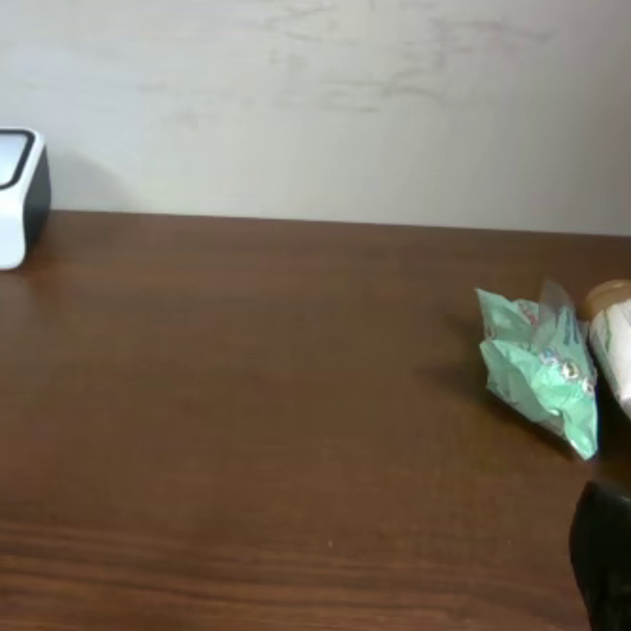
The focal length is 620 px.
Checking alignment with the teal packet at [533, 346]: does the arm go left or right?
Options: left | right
right

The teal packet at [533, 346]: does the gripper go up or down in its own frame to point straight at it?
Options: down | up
down

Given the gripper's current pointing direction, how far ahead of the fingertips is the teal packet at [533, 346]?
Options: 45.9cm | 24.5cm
24.5cm

